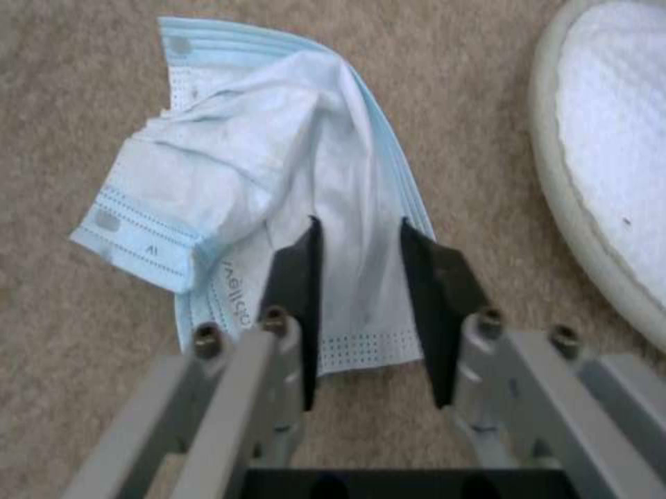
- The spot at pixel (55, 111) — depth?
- about 148mm
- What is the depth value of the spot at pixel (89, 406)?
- about 121mm
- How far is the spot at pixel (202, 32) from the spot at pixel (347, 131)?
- about 68mm
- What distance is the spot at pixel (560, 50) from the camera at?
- about 123mm
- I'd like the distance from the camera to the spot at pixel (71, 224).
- about 136mm
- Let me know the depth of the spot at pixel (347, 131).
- about 130mm
